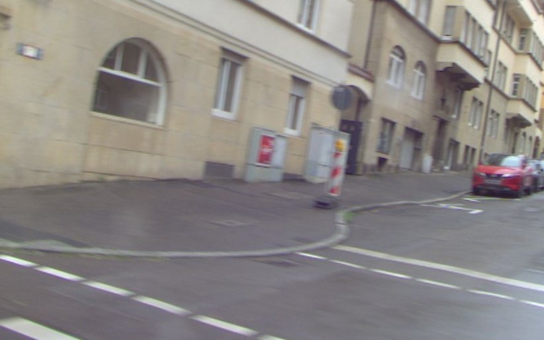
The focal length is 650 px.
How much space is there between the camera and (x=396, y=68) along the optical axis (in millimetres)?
28369

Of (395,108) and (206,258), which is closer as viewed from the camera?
(206,258)

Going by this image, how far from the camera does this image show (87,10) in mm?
12917

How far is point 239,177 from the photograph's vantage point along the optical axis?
1823 centimetres

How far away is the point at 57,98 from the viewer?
41.4 feet

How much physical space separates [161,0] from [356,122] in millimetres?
12919

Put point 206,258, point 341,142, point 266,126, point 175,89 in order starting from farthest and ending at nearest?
1. point 341,142
2. point 266,126
3. point 175,89
4. point 206,258

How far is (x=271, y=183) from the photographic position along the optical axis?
1903cm

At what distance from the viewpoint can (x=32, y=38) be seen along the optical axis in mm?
11944

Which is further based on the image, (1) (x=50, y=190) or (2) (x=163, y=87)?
(2) (x=163, y=87)

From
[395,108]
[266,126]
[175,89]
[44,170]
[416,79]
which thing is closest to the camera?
[44,170]

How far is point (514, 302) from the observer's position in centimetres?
823

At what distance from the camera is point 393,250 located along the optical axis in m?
11.7

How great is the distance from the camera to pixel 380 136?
1122 inches

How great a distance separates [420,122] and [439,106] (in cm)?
234

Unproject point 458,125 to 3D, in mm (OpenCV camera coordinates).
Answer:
(10373, -2371, 35967)

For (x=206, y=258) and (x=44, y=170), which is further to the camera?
(x=44, y=170)

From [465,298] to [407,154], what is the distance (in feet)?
76.2

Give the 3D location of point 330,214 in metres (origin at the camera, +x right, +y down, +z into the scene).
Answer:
(1.37, 1.00, 15.07)

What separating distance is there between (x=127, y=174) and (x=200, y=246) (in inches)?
225

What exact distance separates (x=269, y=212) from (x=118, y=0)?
5.35 m

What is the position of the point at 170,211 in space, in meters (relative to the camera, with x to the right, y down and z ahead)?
(-1.85, 0.73, 11.96)

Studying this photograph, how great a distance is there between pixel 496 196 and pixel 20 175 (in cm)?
1923
